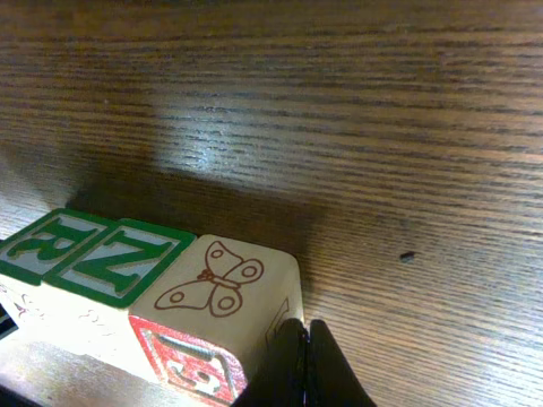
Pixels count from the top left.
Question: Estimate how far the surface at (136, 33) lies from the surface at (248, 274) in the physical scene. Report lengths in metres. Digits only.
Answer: 0.059

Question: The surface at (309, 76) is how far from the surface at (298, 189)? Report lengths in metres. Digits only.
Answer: 0.026

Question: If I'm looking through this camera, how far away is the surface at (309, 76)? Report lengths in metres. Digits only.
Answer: 0.067

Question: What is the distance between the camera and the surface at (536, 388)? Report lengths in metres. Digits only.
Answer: 0.083

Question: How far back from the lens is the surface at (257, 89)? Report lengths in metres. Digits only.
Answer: 0.074

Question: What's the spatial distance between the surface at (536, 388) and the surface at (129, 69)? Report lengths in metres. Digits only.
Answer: 0.122

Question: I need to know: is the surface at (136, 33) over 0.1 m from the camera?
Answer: No

